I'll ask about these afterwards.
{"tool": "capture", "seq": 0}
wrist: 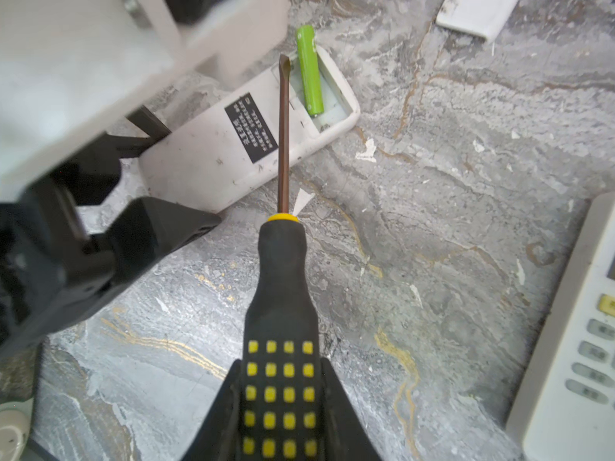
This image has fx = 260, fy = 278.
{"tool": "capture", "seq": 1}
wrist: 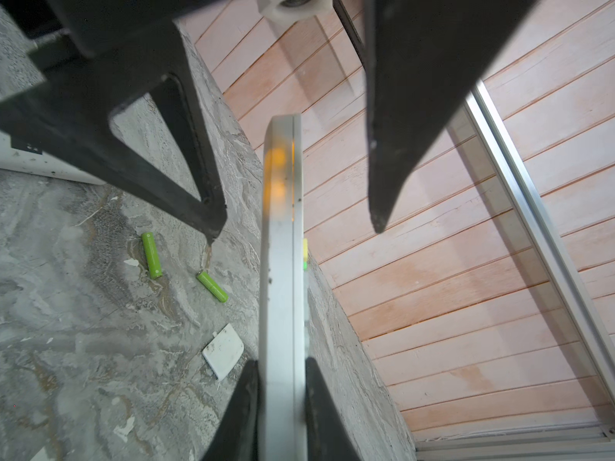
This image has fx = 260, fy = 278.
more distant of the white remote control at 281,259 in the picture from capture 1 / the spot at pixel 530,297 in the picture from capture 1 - the spot at pixel 530,297 in the picture from capture 1
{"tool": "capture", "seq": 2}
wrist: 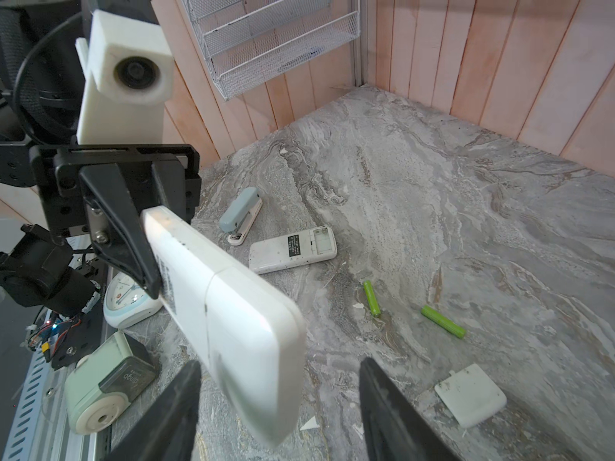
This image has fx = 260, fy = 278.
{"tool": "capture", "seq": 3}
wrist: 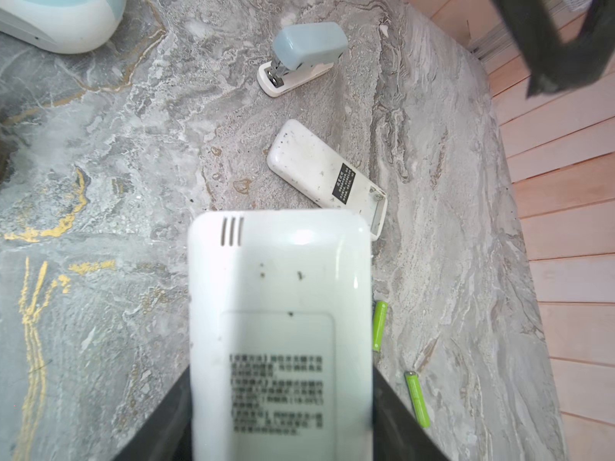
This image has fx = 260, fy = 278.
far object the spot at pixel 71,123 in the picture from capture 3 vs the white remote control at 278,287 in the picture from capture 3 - the spot at pixel 71,123 in the picture from capture 3
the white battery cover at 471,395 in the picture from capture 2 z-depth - 0.258 m
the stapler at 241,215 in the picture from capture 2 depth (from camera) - 0.426 m
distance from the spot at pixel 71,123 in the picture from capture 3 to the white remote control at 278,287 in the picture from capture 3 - 0.185 m
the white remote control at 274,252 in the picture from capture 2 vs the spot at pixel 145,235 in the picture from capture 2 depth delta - 0.253 m
